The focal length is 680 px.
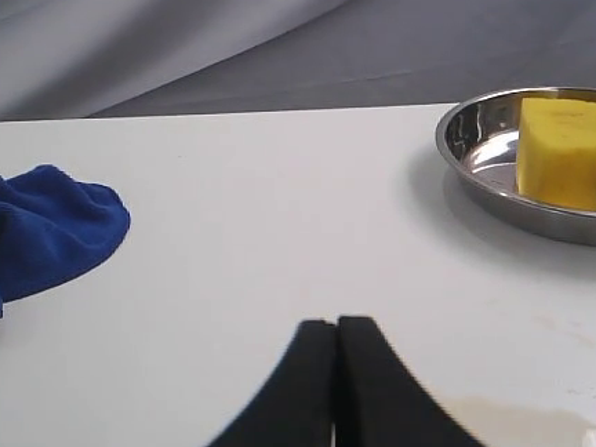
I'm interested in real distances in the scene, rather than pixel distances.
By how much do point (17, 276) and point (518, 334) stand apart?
1.029ft

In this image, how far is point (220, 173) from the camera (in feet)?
1.904

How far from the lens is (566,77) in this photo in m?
1.141

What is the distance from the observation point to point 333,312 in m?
0.419

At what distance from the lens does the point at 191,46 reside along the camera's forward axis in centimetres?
109.2

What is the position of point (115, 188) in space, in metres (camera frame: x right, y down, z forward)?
(-0.150, -0.029, 0.568)

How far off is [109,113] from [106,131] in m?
0.516

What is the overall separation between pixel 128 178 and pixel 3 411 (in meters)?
0.252

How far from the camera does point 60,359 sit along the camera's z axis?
1.307 ft

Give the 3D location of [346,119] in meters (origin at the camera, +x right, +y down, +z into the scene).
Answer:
(0.048, -0.102, 0.659)

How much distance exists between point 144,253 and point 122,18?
0.691 meters

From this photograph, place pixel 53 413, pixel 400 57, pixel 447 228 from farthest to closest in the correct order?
1. pixel 400 57
2. pixel 447 228
3. pixel 53 413

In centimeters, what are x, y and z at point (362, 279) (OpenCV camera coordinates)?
(4.2, 3.7, 44.4)

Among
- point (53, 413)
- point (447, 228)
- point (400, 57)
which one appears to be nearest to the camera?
point (53, 413)

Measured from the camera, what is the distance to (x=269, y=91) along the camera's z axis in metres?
1.139

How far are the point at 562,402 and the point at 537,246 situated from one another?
14.2 centimetres

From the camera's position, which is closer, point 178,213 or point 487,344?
point 487,344

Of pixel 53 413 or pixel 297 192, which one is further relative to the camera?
pixel 297 192

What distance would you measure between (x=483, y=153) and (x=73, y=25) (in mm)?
743

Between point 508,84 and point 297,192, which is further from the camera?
point 508,84

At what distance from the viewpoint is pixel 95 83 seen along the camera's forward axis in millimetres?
1122

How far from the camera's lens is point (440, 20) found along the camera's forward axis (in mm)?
1081

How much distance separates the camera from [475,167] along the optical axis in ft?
1.871
